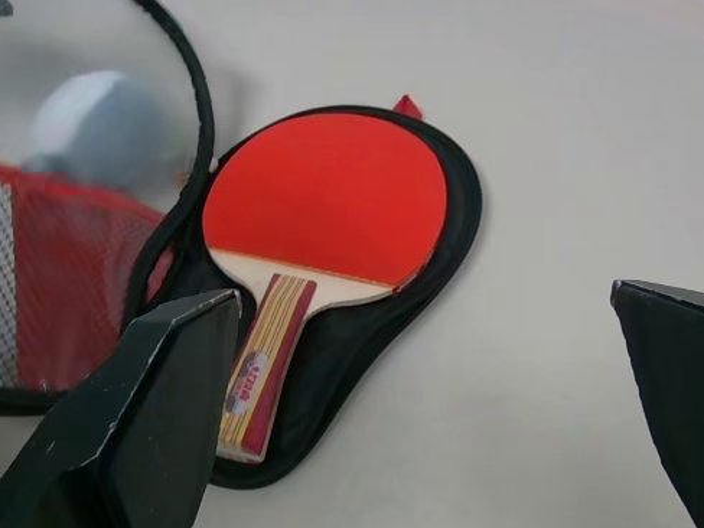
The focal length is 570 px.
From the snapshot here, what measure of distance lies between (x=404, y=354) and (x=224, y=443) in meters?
0.096

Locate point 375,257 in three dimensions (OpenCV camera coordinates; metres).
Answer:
(0.014, -0.004, 0.318)

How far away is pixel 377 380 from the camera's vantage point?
284 millimetres

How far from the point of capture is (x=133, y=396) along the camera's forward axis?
65 millimetres

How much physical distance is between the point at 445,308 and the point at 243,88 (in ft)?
0.765

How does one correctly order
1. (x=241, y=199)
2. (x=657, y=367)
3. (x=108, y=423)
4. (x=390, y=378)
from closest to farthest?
(x=108, y=423), (x=657, y=367), (x=390, y=378), (x=241, y=199)

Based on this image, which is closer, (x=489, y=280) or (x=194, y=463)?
(x=194, y=463)

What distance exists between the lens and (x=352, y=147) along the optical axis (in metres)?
0.374

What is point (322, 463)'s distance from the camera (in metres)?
0.262

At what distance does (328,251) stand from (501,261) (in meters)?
0.099

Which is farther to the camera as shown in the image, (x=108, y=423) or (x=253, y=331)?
(x=253, y=331)

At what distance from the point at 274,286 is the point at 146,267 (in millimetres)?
73

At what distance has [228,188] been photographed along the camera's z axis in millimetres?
354

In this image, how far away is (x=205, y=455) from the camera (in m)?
0.085

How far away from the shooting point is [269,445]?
262mm

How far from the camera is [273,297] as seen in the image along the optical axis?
0.304 meters

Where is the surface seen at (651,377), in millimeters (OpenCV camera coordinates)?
(48, 18, 91)

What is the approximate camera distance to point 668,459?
86 mm

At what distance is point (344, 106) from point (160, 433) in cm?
35.6

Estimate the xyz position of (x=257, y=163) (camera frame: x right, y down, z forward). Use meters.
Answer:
(-0.060, -0.065, 0.367)

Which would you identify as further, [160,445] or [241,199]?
[241,199]

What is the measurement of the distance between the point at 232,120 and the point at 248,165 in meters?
0.056

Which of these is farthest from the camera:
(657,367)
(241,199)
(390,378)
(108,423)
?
(241,199)
